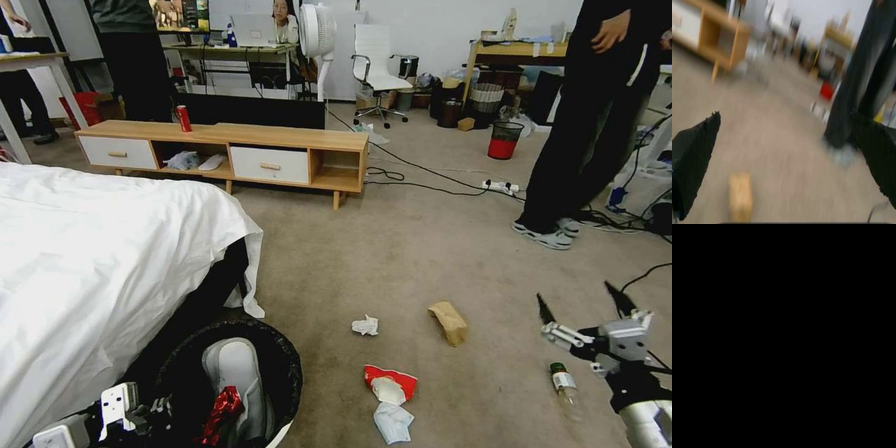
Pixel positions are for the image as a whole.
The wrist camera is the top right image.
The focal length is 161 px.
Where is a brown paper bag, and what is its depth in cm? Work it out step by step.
Location: (740, 197)
Opposite edges: (728, 197), (752, 197)
Span in the image = 752 - 728 = 24 px
Real span ~ 9.2 cm
Depth = focal length * real span / span in the image = 161 * 9.2 / 24 = 61.7 cm
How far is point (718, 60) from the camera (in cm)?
127.6
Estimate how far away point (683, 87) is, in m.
1.127
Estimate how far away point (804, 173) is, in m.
1.008
